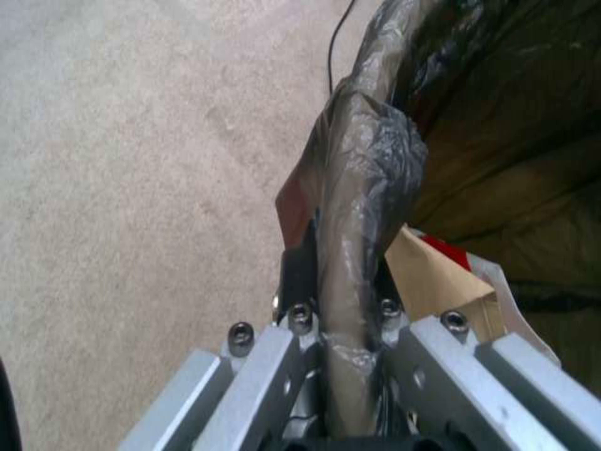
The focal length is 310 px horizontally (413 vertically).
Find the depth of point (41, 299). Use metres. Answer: That's 0.477 m.
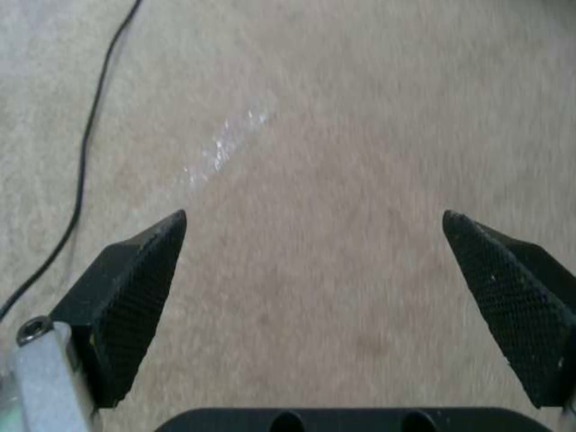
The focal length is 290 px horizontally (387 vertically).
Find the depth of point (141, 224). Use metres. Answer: That's 0.354 m.
